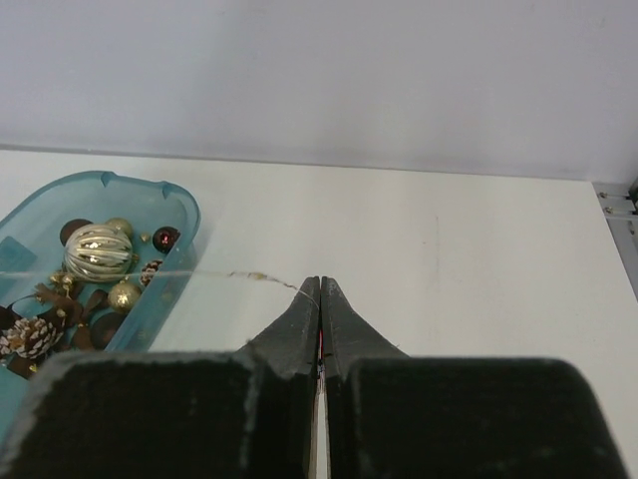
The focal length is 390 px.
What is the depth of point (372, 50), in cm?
48.5
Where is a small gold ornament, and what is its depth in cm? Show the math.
Location: (125, 293)
Edges: (114, 309), (131, 283)
Apparent span = √((131 - 114)² + (309 - 283)²) = 31 px
Actual span ≈ 3.4 cm
Depth = focal length · actual span / apparent span = 390 · 3.4 / 31 = 42.8 cm
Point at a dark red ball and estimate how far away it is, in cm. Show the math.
Location: (166, 235)
Edges: (157, 249), (171, 227)
Apparent span = √((171 - 157)² + (249 - 227)²) = 26 px
Actual span ≈ 3.4 cm
Depth = focal length · actual span / apparent span = 390 · 3.4 / 26 = 51.0 cm
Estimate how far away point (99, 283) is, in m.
0.487
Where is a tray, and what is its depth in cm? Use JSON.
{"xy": [96, 197], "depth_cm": 53.1}
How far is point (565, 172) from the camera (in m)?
0.571
